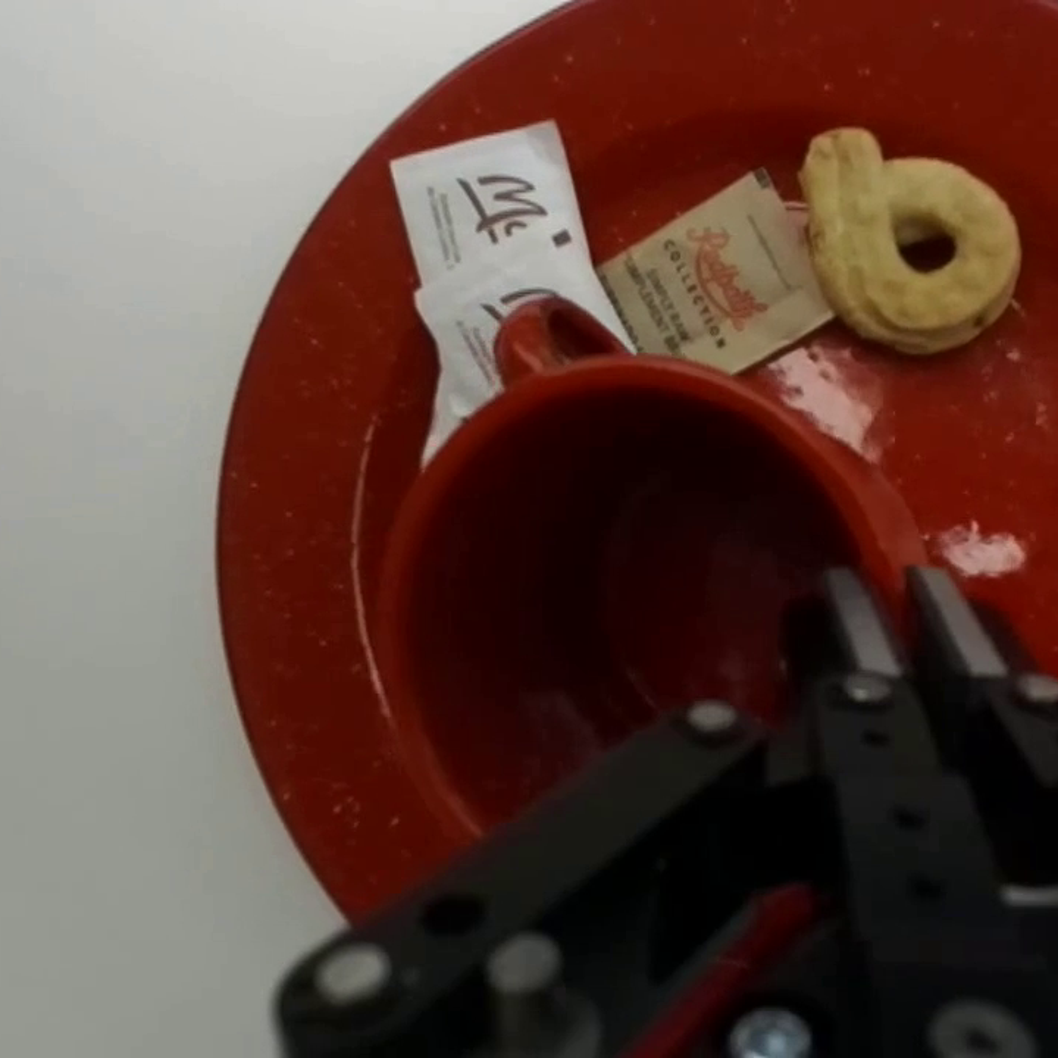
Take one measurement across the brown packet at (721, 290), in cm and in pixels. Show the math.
Real span ≈ 4.1 cm
Opposite edges: (677, 219), (764, 359)
Span in pixels = √((764 − 677)² + (359 − 219)²) = 165 px
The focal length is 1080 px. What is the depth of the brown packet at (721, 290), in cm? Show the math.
Depth = focal length × real span ÷ span in pixels = 1080 × 4.1 ÷ 165 = 26.8 cm
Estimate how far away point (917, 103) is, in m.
0.242
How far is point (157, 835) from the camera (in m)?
0.289
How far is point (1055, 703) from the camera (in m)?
0.127
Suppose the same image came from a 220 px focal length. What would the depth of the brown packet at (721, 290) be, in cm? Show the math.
Depth = focal length × real span ÷ span in pixels = 220 × 4.1 ÷ 165 = 5.5 cm
